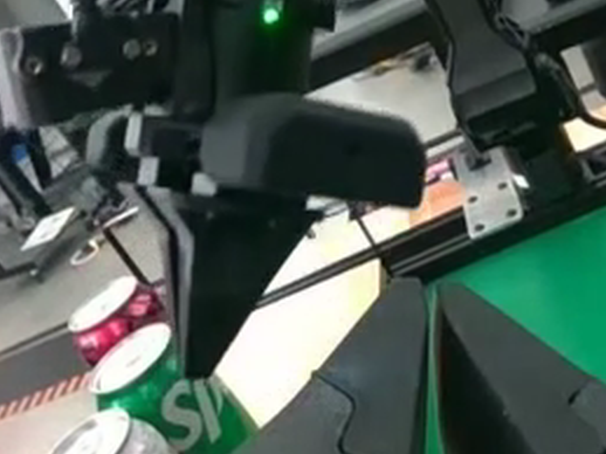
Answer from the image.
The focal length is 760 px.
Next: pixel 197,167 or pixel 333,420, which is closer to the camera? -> Pixel 333,420.
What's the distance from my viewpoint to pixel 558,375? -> 0.074 m.
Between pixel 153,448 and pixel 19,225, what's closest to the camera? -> Pixel 153,448.
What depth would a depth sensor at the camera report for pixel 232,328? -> 0.290 m.
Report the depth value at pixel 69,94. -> 0.241 m.
